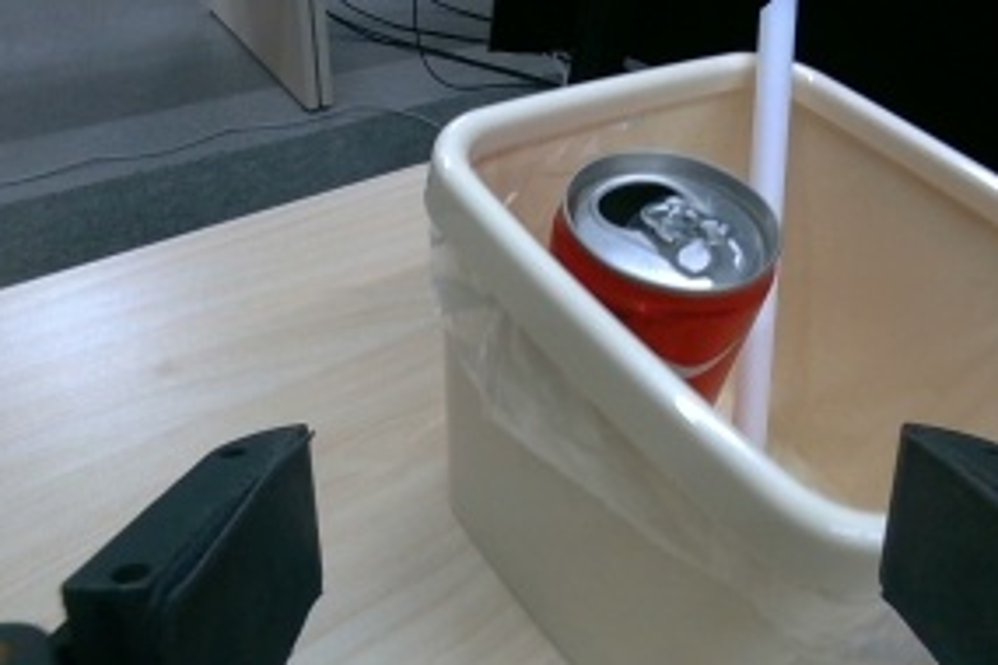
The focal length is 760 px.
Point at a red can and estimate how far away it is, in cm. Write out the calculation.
Location: (670, 264)
Endpoints: (559, 206), (759, 307)
Span in pixels = sqrt((759 - 559)^2 + (307 - 206)^2) = 224 px
Real span ≈ 5.3 cm
Distance from the camera = focal length * real span / span in pixels = 760 * 5.3 / 224 = 18.0 cm
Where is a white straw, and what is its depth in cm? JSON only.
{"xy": [775, 110], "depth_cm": 25.5}
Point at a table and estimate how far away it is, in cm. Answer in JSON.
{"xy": [68, 386], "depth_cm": 31.8}
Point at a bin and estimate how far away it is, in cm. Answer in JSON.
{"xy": [646, 523], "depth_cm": 17.6}
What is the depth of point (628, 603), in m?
0.21
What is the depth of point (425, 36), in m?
1.93
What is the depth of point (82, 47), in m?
1.73
